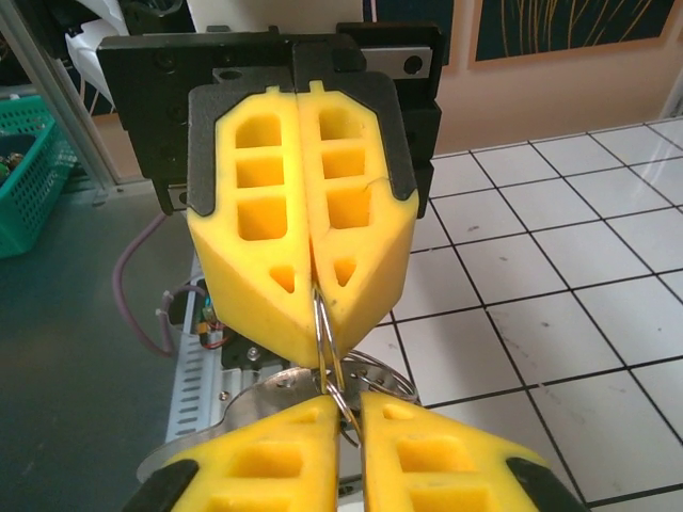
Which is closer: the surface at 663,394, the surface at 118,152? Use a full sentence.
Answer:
Measured from the camera, the closer of the surface at 663,394 and the surface at 118,152 is the surface at 663,394.
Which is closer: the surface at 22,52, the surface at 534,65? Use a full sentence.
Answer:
Measured from the camera, the closer of the surface at 22,52 and the surface at 534,65 is the surface at 22,52.
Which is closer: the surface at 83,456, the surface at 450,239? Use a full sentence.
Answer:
Measured from the camera, the closer of the surface at 83,456 and the surface at 450,239 is the surface at 83,456.
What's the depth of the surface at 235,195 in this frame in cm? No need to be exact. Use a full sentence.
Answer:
The range from the camera to the surface at 235,195 is 9 cm.
